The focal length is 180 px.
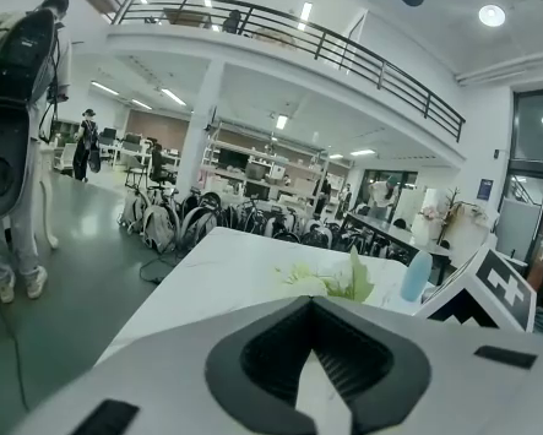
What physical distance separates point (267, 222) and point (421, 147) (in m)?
3.436

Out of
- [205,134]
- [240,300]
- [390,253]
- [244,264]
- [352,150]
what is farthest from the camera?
[352,150]

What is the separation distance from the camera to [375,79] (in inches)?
96.85

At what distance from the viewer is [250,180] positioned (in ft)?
9.113

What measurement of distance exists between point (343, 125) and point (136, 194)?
392.0cm

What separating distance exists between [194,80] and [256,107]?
1.574 m

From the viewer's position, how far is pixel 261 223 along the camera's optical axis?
208.0 cm

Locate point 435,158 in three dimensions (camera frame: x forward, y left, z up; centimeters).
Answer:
(297.7, -358.9, 130.7)

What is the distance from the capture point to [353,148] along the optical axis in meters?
4.653

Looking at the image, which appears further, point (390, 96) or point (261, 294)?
point (390, 96)

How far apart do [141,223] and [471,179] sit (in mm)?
5524

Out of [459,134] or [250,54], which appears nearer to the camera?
[250,54]

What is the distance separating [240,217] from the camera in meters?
2.189

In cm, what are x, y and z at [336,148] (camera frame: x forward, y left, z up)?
(486.5, -182.6, 199.2)

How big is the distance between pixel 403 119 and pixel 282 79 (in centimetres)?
220.0

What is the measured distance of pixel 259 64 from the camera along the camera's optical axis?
224.8 cm

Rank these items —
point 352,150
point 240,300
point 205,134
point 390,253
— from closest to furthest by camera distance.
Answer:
point 240,300 < point 390,253 < point 205,134 < point 352,150

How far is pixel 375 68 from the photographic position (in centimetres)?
240.8

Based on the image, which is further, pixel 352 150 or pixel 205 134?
pixel 352 150

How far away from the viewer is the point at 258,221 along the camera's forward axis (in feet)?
6.849

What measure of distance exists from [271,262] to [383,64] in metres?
4.000

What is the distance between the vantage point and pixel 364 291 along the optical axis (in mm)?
219

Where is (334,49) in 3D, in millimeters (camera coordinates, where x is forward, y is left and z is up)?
(2370, -954, 2928)
